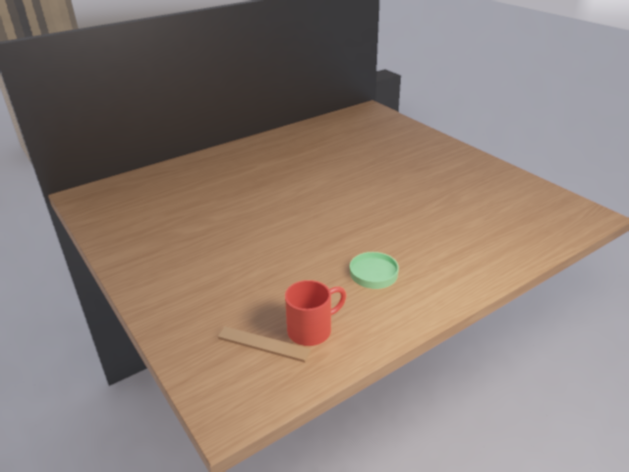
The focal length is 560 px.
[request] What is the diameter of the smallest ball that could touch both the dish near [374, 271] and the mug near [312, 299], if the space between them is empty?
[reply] 82 mm
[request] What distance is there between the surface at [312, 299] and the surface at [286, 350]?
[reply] 100 mm
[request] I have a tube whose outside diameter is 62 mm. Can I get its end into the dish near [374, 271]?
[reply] yes
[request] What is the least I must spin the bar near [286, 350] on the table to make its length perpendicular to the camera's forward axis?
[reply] 21°
